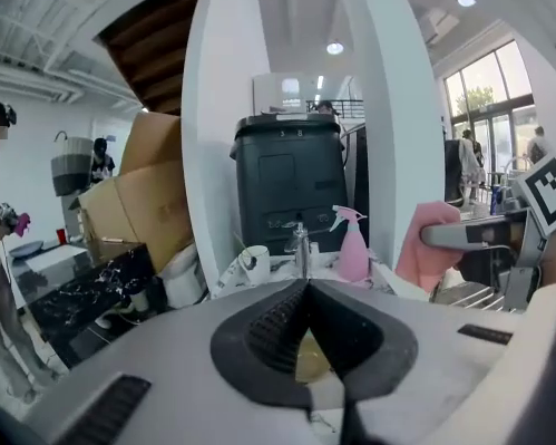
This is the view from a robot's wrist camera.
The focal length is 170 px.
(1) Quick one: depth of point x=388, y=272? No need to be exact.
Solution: It's roughly 37 cm from the lens.
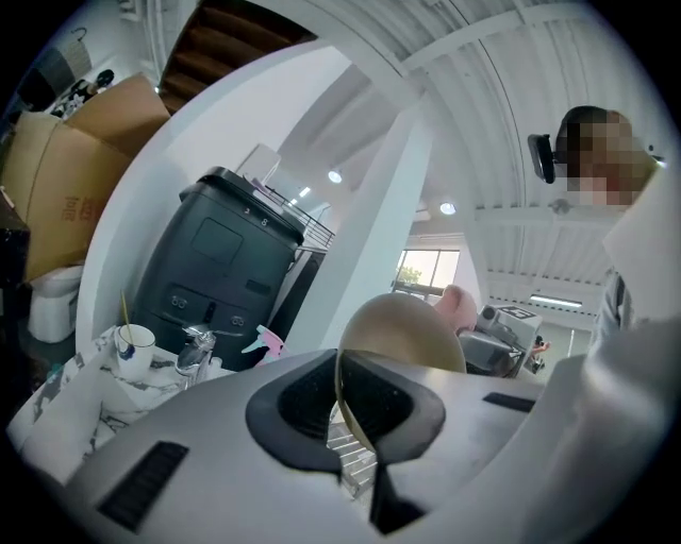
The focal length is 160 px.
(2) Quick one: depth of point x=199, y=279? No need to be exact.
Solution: It's roughly 46 cm from the lens.
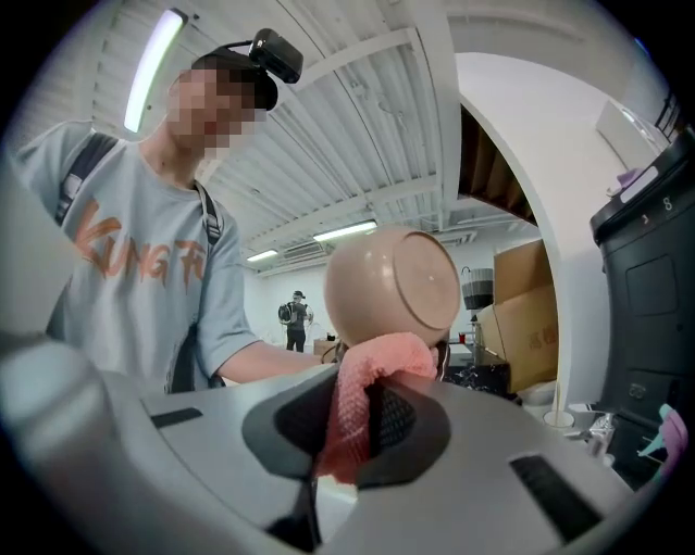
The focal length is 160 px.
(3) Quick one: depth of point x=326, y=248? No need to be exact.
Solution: It's roughly 411 cm from the lens.
